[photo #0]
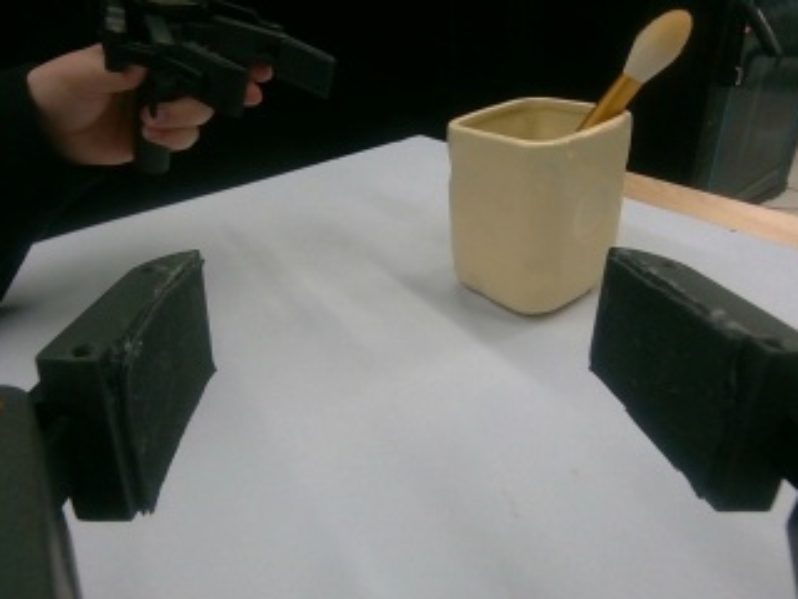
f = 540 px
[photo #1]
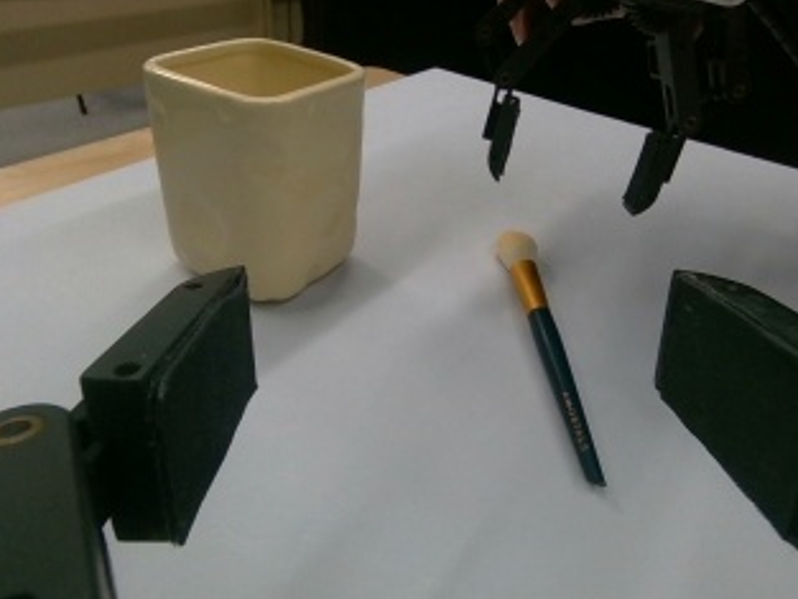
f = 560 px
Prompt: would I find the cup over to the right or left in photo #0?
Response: right

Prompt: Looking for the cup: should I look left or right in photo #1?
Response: left

